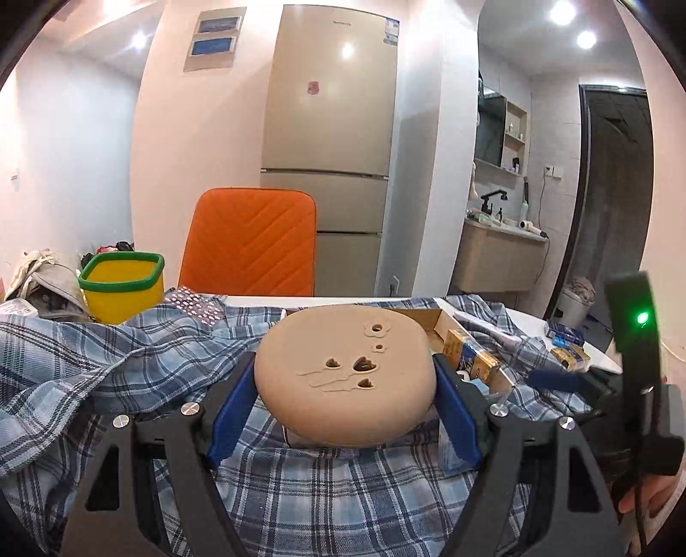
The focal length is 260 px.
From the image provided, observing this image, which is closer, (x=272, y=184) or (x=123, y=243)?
(x=272, y=184)

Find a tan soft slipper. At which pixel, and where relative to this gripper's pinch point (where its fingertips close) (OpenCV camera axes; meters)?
(343, 377), offset (0.001, -0.001, -0.037)

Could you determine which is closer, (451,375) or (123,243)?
(451,375)

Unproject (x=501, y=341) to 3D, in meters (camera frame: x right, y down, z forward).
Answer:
(0.238, 0.083, 0.337)

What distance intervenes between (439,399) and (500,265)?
5.318ft

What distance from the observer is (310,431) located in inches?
3.22

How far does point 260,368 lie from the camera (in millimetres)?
97

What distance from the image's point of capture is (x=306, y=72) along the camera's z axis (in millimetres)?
768

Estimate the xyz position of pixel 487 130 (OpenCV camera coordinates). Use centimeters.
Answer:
(103.0, -110.9, 142.1)

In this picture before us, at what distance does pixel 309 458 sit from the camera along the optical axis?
7.15 inches

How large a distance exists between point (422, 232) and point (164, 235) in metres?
1.51

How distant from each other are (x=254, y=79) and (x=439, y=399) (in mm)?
1676

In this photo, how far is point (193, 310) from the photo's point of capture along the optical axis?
0.34 metres

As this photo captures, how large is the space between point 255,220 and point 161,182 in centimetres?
116.6

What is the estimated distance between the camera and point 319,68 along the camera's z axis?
77.0 centimetres

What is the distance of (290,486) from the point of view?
16.1 cm

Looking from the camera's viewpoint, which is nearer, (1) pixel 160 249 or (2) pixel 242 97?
(2) pixel 242 97

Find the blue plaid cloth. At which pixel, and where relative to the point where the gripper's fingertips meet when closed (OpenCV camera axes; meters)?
[322,493], offset (-0.015, 0.128, 0.029)

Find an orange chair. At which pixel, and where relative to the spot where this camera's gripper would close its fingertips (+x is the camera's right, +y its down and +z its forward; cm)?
[253, 244], offset (-21.5, -13.5, 47.9)

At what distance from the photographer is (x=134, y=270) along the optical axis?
323mm
